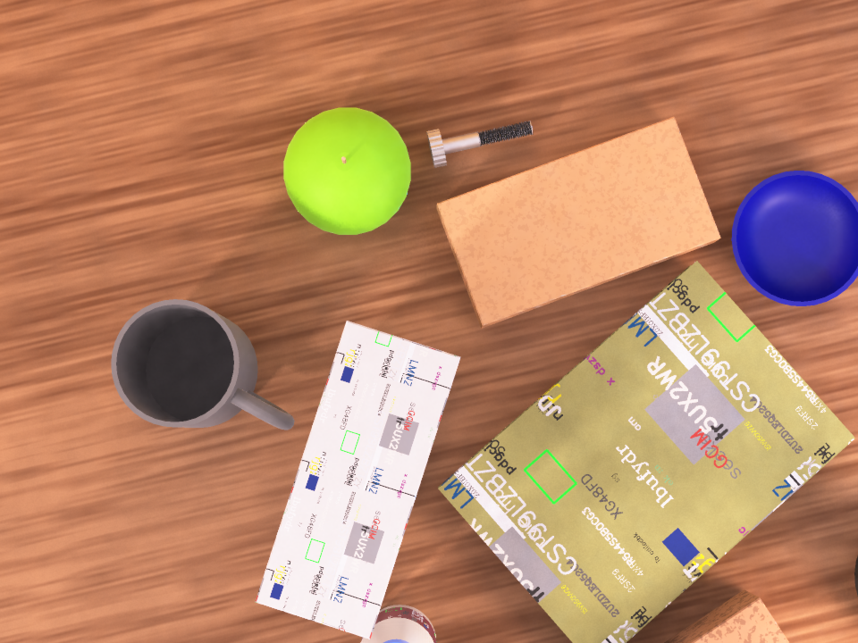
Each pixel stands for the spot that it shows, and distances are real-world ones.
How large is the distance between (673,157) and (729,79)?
7.4 cm

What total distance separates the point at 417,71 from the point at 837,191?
27.8 cm

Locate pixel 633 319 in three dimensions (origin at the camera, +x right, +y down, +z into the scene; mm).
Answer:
(127, -1, 1018)

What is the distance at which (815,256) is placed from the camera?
3.422 ft

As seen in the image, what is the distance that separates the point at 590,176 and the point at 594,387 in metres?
0.132

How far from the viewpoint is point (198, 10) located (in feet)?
3.472

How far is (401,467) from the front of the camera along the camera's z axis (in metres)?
0.840

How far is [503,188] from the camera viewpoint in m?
1.022

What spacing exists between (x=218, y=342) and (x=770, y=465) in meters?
0.355

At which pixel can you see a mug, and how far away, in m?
(189, 368), 1.038 m

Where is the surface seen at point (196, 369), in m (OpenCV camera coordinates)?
(-0.148, 0.030, 1.038)

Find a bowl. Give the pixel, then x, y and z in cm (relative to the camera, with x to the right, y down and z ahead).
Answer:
(797, 237), at (23.6, -5.3, 104.4)

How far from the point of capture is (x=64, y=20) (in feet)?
3.471

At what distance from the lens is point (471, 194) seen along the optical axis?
40.24 inches

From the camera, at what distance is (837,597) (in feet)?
3.386

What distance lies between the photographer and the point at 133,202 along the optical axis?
1.050m
